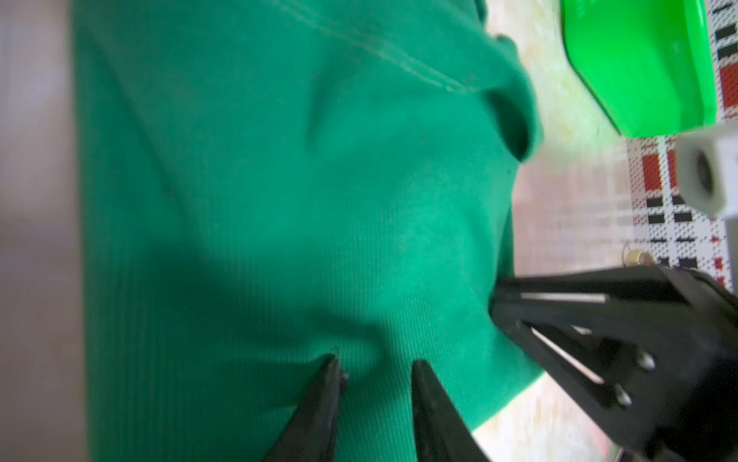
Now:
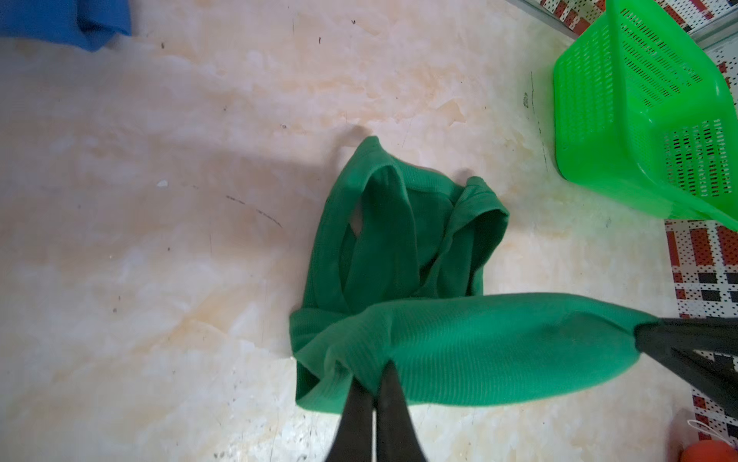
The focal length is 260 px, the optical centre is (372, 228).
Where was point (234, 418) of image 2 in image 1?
out of view
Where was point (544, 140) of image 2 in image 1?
[555, 6]
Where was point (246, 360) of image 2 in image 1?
out of view
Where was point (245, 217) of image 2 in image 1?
out of view
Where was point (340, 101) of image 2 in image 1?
out of view
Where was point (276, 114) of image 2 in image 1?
out of view
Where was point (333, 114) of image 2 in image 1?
out of view
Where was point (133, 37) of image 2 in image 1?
out of view
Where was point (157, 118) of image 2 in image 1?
out of view
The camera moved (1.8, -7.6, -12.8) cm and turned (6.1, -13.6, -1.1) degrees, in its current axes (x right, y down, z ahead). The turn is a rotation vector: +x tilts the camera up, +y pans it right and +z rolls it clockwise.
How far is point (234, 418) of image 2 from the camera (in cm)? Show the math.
In image 1: out of view, so can't triangulate
Depth by eye ≈ 18.8 cm
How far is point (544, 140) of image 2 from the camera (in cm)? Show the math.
In image 1: (555, 6)
Lens distortion: small, but non-square pixels can throw off triangulation
Depth by eye ≈ 38.0 cm
